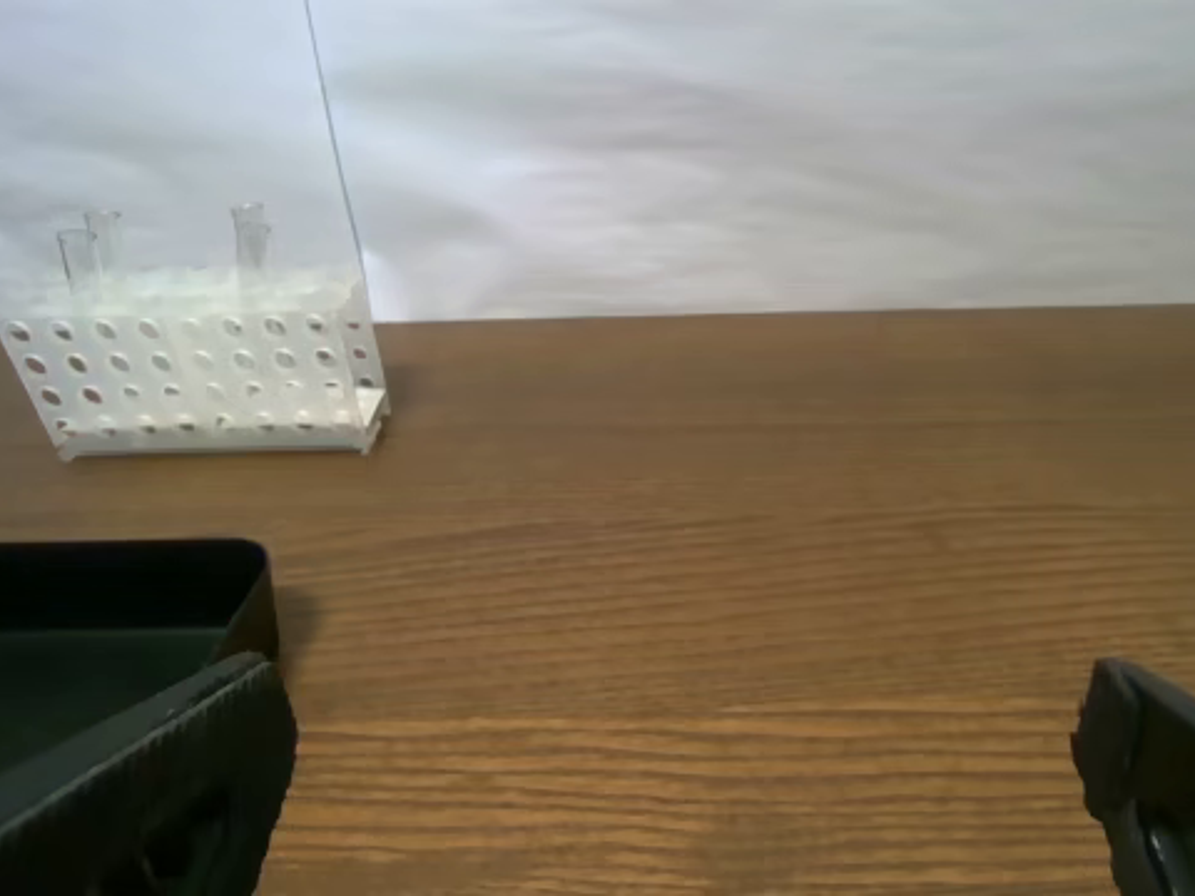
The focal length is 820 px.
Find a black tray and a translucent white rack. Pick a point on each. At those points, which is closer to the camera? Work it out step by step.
Black tray: pixel (63, 643), depth ≈ 34.2 cm
Translucent white rack: pixel (173, 359), depth ≈ 44.2 cm
Compare the depths: 34.2 < 44.2
Answer: black tray
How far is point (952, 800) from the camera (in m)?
0.277
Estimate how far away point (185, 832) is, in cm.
8.1
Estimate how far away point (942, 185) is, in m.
0.586
